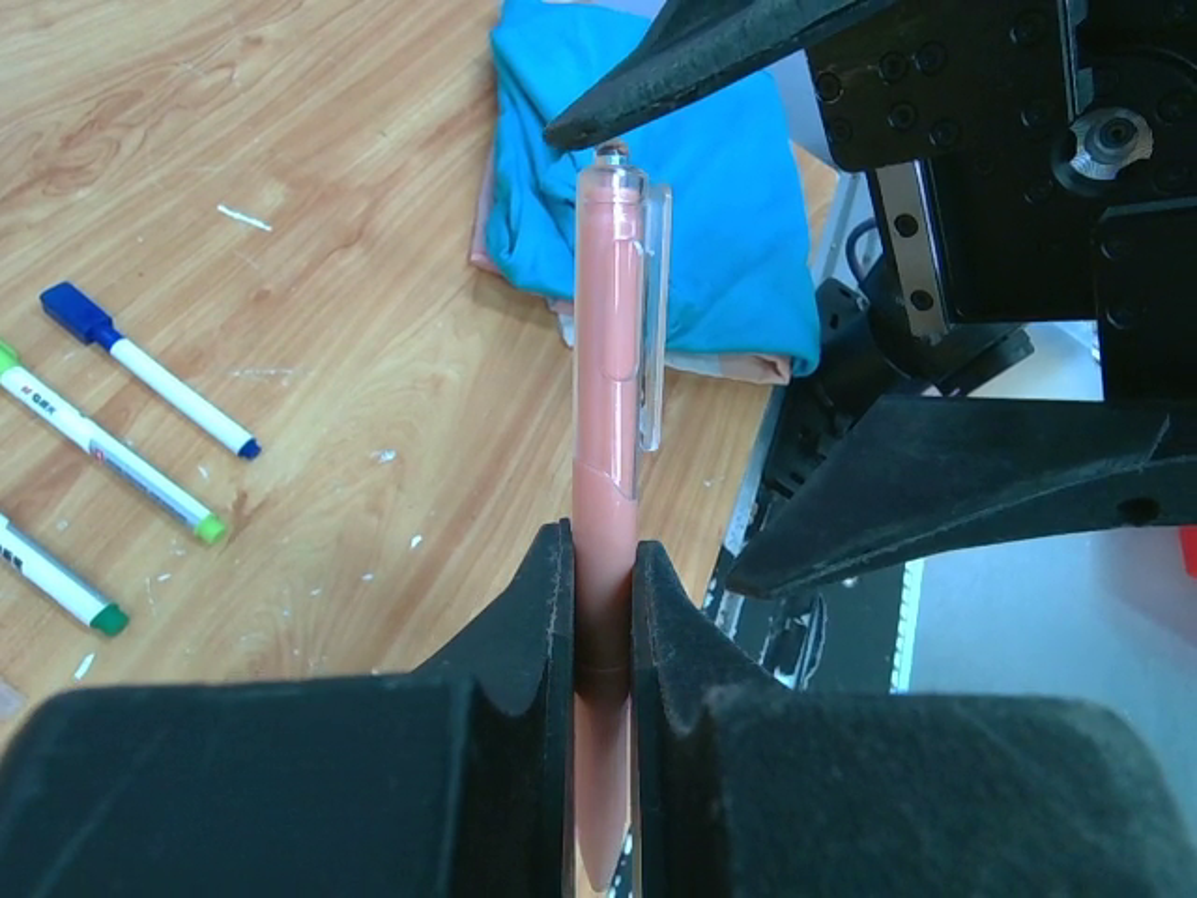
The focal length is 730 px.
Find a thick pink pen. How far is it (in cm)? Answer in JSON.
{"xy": [621, 272], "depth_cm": 11.3}
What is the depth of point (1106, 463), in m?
0.14
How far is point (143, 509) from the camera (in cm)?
28.1
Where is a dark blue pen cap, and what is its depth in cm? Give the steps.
Location: (64, 300)
Endpoints: (50, 290), (113, 343)
Span in pixels = sqrt((113 - 50)^2 + (343 - 290)^2) = 82 px
Real span: about 3.2 cm
Depth = focal length * real span / span in pixels = 730 * 3.2 / 82 = 28.5 cm
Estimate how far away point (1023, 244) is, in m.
0.16
